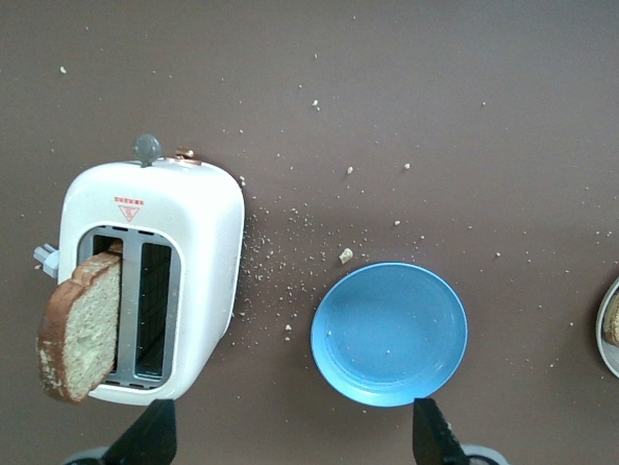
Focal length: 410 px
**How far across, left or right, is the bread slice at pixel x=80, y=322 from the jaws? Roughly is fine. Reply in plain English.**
Best guess: 17 cm to the left.

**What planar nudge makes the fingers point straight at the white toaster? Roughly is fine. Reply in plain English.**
Adjust 11 cm to the left and 8 cm up.

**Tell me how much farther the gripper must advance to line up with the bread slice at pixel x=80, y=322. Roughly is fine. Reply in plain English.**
It's 14 cm.

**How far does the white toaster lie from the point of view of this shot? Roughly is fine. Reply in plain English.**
33 cm from the camera.

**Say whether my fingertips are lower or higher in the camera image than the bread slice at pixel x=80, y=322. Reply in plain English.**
The fingertips are lower in the camera image.

